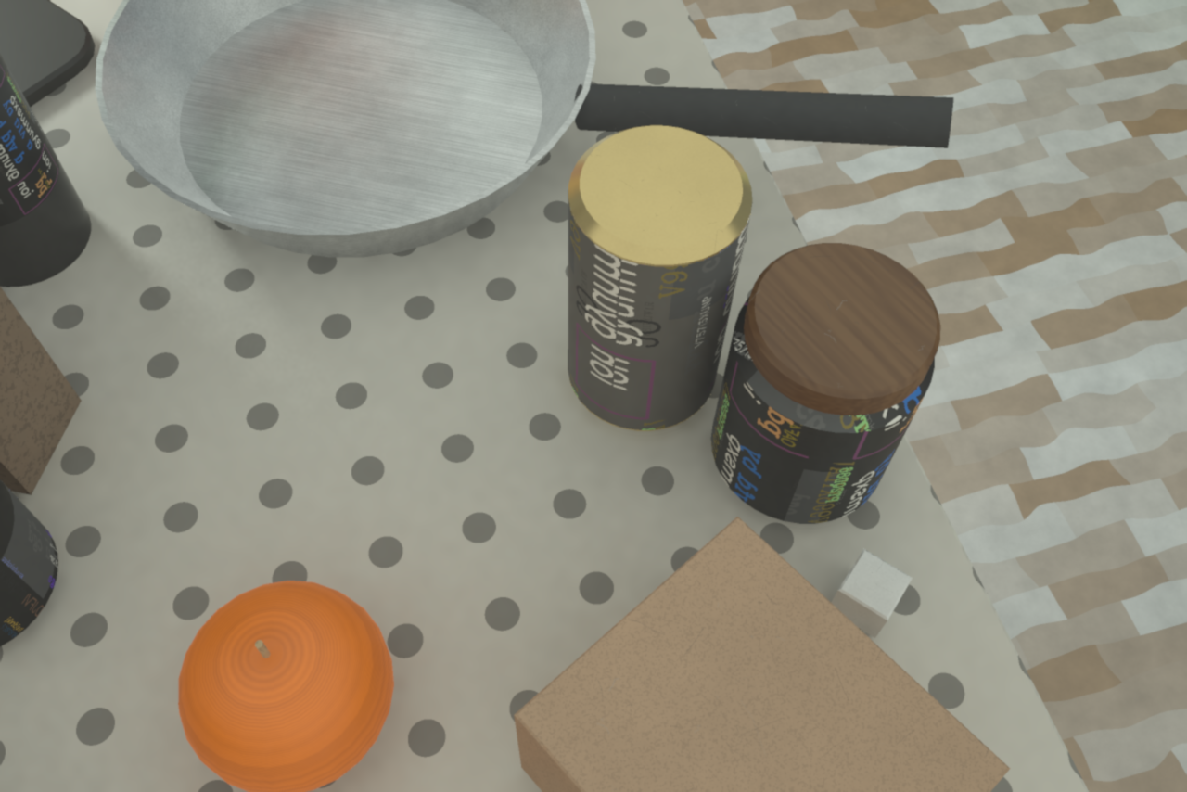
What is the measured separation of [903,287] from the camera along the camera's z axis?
0.398 m

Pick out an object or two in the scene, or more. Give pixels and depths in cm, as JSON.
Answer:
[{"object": "pan", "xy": [404, 111], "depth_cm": 57.3}, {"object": "can", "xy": [652, 273], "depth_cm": 38.3}]

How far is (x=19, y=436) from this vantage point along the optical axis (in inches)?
17.41

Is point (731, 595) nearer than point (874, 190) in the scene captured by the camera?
Yes

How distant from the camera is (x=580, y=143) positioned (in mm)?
570

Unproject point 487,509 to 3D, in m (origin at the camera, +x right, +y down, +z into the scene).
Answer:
(-0.044, 0.047, 0.459)

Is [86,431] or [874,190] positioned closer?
[86,431]

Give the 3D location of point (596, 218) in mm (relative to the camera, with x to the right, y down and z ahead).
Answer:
(1, -62, 384)

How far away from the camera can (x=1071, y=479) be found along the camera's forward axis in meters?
1.349

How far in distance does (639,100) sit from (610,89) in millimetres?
16

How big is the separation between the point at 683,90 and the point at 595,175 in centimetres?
14.3

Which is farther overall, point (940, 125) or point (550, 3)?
point (550, 3)

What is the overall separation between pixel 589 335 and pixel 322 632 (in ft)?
0.494

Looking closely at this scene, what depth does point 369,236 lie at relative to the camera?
486mm

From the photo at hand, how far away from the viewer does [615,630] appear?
1.182 feet

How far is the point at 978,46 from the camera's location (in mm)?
1756

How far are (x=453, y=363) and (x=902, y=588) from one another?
0.215 m

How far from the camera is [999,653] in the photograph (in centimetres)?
43.1
